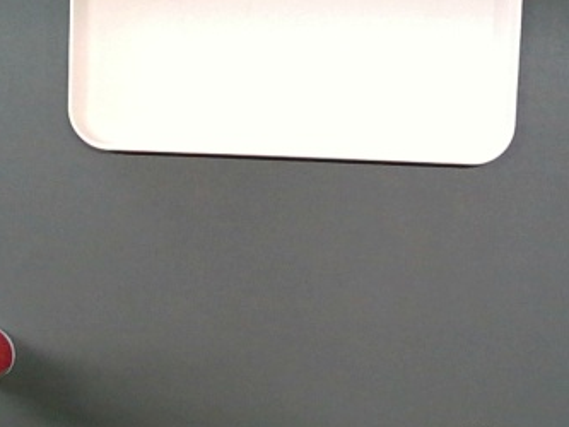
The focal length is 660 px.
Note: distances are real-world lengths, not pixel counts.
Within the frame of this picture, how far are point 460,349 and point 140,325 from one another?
0.928 ft

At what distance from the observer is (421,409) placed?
584mm

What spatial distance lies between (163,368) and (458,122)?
0.336m

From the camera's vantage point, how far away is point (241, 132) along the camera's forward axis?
0.566 metres

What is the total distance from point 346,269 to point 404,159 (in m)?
0.107

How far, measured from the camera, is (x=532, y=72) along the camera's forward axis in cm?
55.8

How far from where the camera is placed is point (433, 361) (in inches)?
22.83

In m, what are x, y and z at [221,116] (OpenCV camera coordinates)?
(-0.054, -0.082, 0.565)

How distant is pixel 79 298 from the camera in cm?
58.1

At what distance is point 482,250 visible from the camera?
57.2cm

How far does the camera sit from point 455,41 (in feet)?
1.827

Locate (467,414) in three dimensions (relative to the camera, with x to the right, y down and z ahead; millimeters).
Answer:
(164, 180, 583)

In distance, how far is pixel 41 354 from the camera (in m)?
0.586

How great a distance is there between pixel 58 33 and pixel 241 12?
0.511 feet

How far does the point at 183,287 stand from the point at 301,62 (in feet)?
0.721

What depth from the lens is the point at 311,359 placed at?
58.2 cm

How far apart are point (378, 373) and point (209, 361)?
0.492 feet

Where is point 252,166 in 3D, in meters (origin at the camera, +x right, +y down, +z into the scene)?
(-0.028, -0.040, 0.569)
